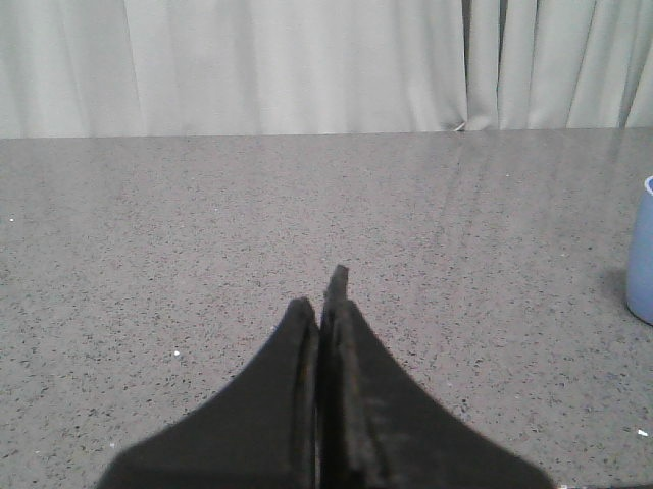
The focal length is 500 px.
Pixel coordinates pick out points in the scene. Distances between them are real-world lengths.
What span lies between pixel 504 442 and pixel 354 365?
271 mm

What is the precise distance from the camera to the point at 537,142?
79.6cm

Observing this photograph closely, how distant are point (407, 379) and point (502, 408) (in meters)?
0.274

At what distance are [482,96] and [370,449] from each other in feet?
2.729

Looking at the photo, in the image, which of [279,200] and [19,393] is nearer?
[19,393]

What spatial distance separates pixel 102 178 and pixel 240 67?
268mm

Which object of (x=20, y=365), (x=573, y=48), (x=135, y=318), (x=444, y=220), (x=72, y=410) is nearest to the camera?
(x=72, y=410)

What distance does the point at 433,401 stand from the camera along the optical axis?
7.8cm

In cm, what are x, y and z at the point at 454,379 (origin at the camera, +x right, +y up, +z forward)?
(8.7, -10.8, 34.4)

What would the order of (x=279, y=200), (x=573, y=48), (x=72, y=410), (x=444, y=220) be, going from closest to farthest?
(x=72, y=410) < (x=444, y=220) < (x=279, y=200) < (x=573, y=48)

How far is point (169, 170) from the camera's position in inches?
26.93

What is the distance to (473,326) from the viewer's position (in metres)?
0.393

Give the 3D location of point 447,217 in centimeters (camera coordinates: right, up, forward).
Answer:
(13.4, 0.5, 56.1)

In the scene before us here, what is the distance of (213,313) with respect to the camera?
1.338 ft

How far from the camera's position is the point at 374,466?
0.061 metres

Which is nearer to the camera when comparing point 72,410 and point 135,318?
point 72,410

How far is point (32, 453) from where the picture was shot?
291 millimetres

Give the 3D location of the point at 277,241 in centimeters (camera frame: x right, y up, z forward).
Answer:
(-5.2, -2.1, 51.1)

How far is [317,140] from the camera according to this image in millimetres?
803

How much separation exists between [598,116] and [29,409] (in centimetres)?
90.5

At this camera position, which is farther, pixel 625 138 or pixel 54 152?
pixel 625 138

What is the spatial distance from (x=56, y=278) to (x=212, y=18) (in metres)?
0.452

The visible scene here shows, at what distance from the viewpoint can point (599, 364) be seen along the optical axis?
1.171ft
